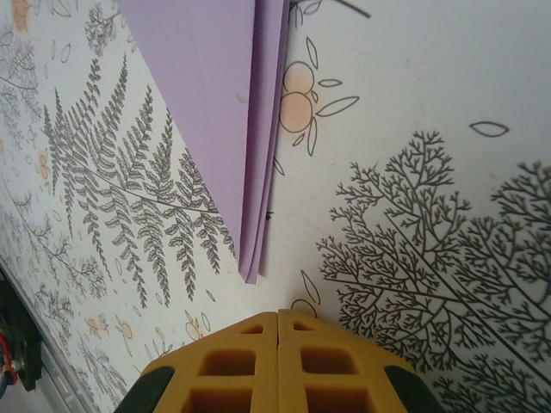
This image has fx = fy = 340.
What's the depth to the spot at (58, 380) in centimetres? -> 26.1
Which is further into the scene, the spot at (303, 274) or the spot at (129, 273)? -> spot at (129, 273)
Could you figure out which of the spot at (112, 113) and the spot at (294, 208) is farther away? -> spot at (112, 113)
